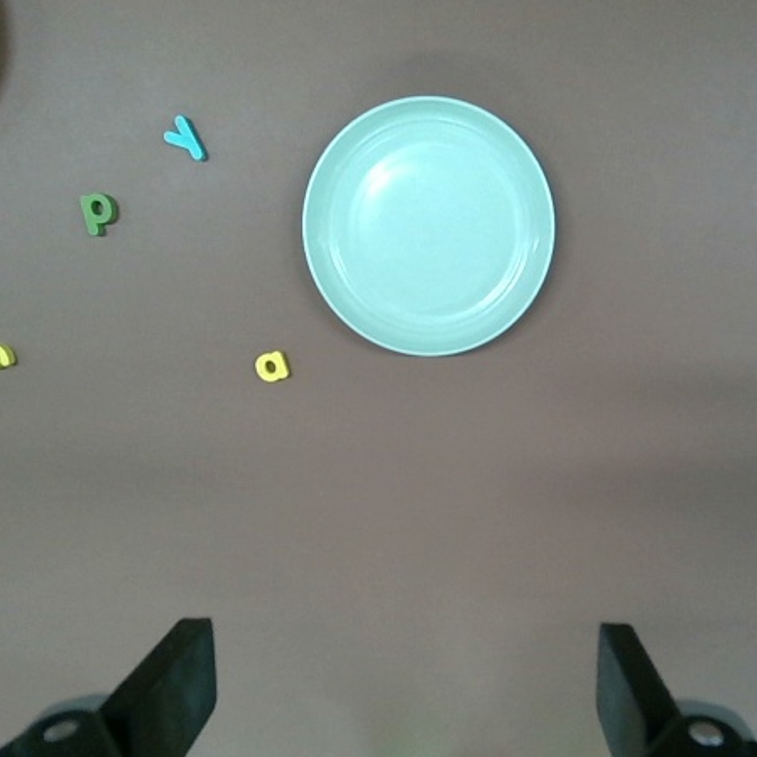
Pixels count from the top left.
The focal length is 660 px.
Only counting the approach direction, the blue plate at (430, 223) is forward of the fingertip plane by 15.3 inches.
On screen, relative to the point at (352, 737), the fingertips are higher.
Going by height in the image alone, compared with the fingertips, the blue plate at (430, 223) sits higher.
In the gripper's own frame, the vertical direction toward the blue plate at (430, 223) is up.
